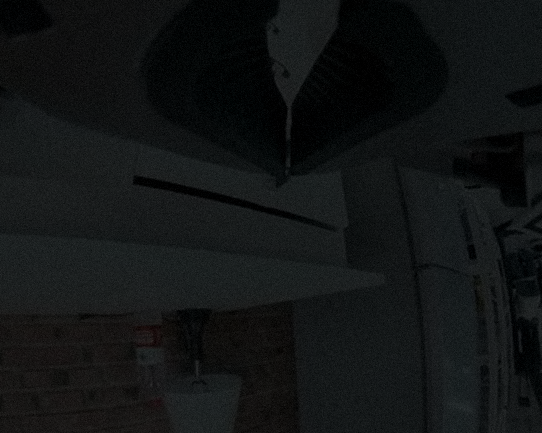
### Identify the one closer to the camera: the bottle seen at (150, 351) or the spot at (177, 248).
The spot at (177, 248)

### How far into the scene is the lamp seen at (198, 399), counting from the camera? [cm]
42.7 centimetres

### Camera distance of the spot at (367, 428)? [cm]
48.2 centimetres

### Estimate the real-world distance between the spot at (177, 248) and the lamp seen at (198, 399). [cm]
45.8 centimetres

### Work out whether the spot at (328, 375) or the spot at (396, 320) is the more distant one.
The spot at (328, 375)

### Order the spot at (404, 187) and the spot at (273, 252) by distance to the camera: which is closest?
The spot at (273, 252)

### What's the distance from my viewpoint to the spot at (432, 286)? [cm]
49.1 centimetres

